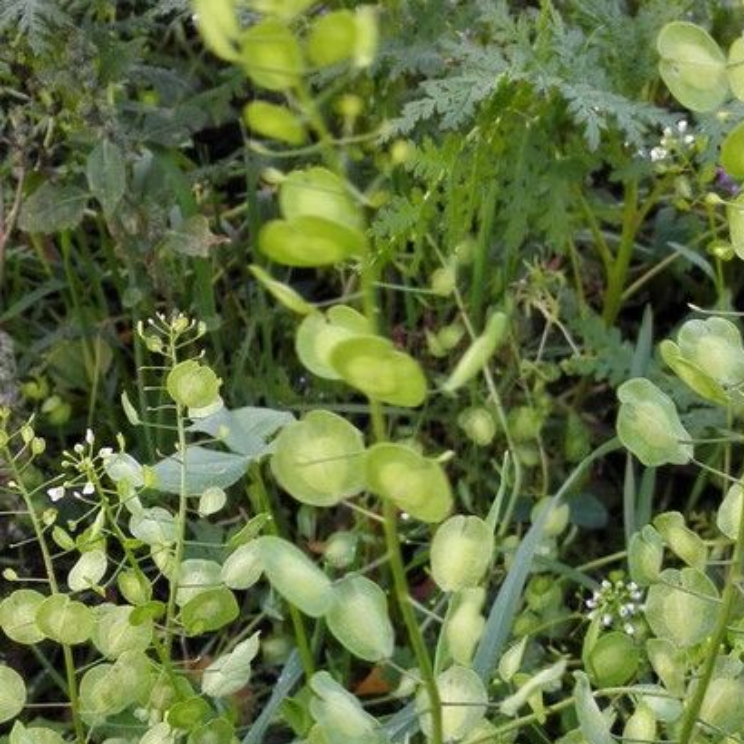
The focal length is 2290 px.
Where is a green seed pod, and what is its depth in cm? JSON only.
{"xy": [478, 352], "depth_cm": 25.6}
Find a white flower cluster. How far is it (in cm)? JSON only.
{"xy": [80, 469], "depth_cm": 35.5}
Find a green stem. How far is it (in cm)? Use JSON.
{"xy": [621, 254], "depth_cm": 50.8}
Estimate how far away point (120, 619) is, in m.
0.349
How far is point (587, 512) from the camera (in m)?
0.498
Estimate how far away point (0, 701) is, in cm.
34.6
